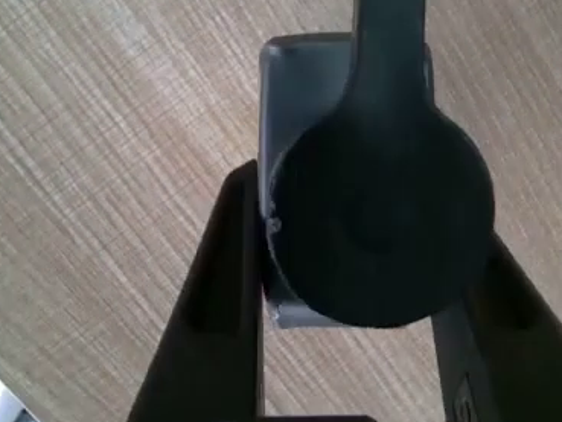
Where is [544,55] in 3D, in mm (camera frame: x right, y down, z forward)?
(107, -63, 199)

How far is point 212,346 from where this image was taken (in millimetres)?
79

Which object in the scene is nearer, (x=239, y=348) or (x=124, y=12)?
(x=239, y=348)

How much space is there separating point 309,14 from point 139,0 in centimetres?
6.3

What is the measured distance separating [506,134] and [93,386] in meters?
0.197

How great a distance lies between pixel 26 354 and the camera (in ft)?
0.645

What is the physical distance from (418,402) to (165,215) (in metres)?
0.136

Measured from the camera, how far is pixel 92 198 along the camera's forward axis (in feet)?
0.623

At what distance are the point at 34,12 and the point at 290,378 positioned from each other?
0.563 feet

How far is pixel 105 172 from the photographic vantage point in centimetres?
18.9

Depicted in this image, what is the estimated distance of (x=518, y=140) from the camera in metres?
0.204

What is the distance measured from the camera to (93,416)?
203 mm

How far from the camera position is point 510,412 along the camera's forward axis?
0.067 metres

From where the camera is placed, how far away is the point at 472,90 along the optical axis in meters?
0.198

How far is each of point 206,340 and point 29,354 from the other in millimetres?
149

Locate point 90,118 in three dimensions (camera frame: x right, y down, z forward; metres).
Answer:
(-0.070, -0.034, 0.185)

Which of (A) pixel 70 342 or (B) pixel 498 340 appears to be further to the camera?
(A) pixel 70 342

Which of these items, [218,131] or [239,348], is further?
[218,131]

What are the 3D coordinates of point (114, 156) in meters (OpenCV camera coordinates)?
(-0.062, -0.021, 0.188)

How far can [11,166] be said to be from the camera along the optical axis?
0.185 meters

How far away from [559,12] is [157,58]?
160 millimetres
